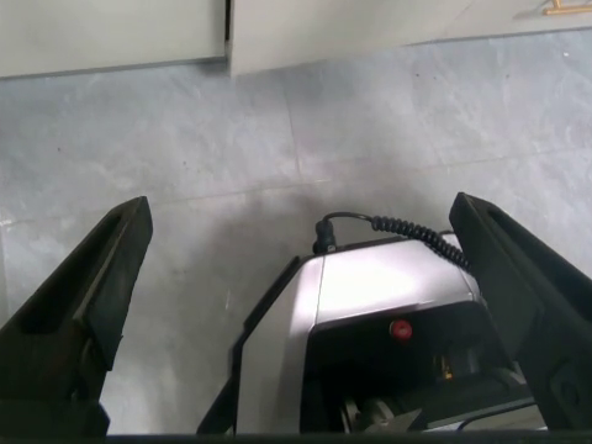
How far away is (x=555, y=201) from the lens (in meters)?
0.938

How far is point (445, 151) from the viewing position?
0.898 meters

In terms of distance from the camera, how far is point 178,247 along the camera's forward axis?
0.763 m

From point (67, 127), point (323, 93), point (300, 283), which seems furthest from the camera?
point (323, 93)

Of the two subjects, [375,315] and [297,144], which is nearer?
[375,315]

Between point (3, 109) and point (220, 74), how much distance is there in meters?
0.414

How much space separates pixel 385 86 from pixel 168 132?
47.1 cm

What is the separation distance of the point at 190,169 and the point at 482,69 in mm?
697

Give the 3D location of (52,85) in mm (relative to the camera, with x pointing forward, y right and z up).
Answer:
(742, -466, 261)

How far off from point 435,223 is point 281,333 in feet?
1.577

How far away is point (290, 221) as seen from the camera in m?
0.811

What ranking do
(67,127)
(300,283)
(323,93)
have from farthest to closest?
(323,93), (67,127), (300,283)

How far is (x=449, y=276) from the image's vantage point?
584 millimetres

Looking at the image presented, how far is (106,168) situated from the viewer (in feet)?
2.461

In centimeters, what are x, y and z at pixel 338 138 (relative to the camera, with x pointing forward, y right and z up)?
(85.0, 8.8, 17.4)

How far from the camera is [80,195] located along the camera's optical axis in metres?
0.737

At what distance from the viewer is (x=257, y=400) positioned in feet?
1.719

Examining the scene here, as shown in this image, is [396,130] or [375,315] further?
[396,130]

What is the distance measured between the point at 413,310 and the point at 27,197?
70.1 cm

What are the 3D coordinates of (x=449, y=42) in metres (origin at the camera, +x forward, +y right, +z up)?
(0.931, 0.347, 0.407)

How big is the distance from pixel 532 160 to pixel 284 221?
593mm

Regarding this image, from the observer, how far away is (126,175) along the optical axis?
0.756m

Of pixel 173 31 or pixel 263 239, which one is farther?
pixel 263 239
